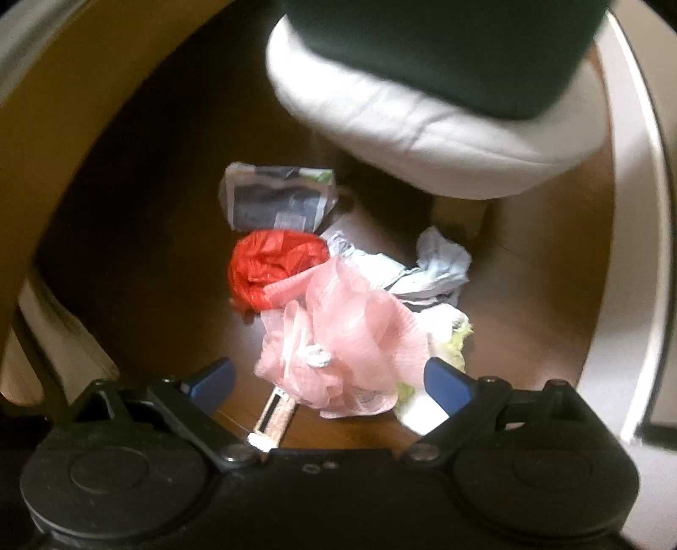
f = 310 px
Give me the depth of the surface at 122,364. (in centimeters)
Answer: About 33 cm
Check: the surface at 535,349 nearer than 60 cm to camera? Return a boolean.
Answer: True
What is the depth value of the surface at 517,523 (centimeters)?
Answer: About 3 cm
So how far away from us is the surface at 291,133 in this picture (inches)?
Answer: About 14 in
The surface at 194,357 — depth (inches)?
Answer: About 13 in
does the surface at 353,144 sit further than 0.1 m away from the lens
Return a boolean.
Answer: True
